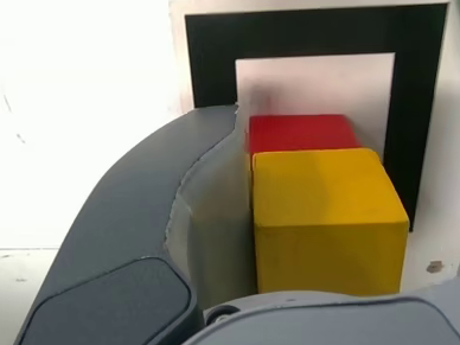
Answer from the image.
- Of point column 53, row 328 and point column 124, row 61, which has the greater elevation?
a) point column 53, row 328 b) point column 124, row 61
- a) point column 53, row 328
